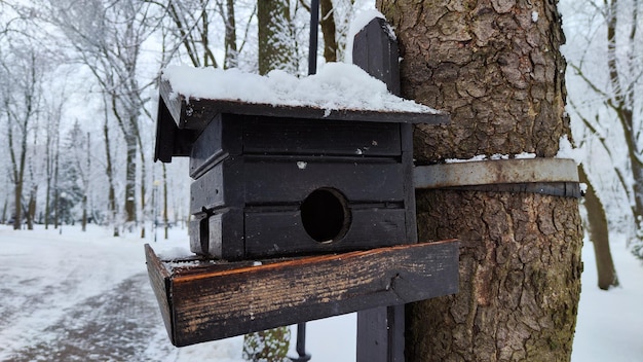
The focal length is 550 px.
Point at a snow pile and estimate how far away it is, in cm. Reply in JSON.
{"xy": [292, 87], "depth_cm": 59.9}
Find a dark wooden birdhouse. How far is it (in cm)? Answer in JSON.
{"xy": [300, 211], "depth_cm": 62.9}
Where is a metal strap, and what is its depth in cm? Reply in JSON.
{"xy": [503, 177], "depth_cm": 68.3}
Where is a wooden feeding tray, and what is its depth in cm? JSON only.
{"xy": [293, 287], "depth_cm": 55.0}
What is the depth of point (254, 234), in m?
0.597
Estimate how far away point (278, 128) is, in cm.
61.6
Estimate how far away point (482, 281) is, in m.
0.695
